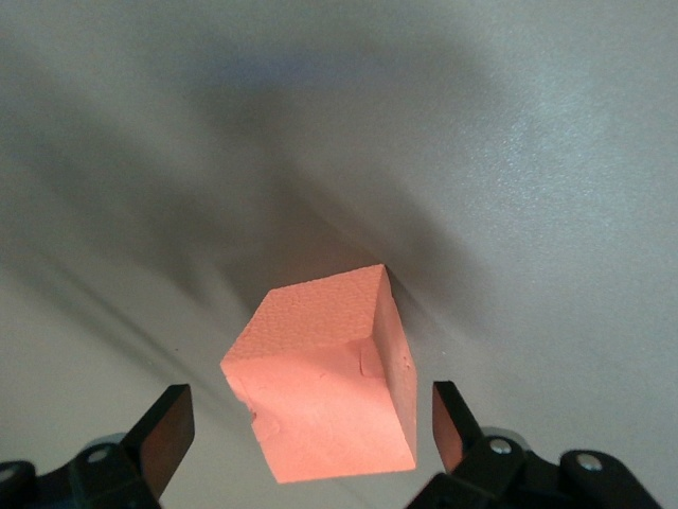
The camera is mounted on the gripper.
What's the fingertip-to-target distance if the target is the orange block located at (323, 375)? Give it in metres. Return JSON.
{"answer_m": 0.03}

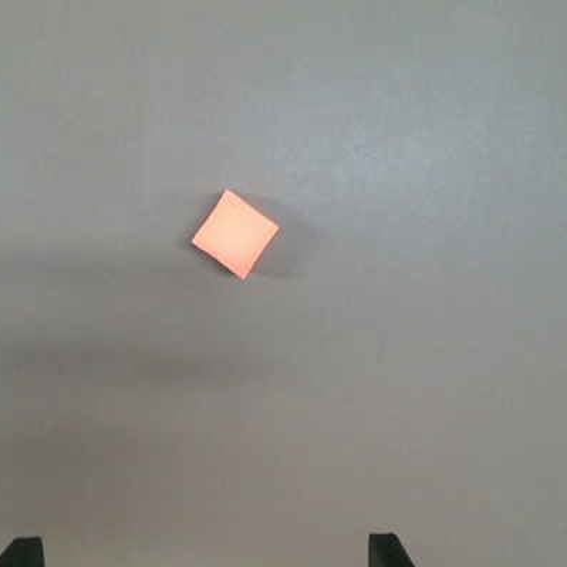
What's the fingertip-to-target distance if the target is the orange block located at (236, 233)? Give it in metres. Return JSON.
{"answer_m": 0.40}

